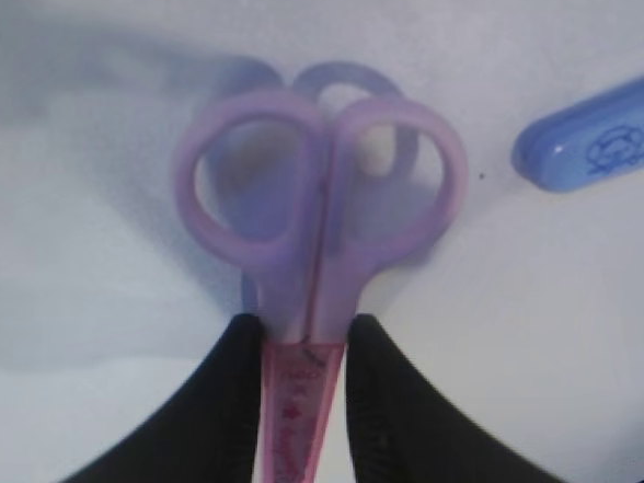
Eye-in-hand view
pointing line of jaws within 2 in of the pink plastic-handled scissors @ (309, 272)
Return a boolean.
true

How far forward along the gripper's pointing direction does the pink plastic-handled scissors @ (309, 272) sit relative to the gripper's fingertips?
0.8 cm

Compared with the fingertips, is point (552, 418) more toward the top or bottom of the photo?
bottom

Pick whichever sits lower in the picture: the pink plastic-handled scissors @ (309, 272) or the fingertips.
the fingertips

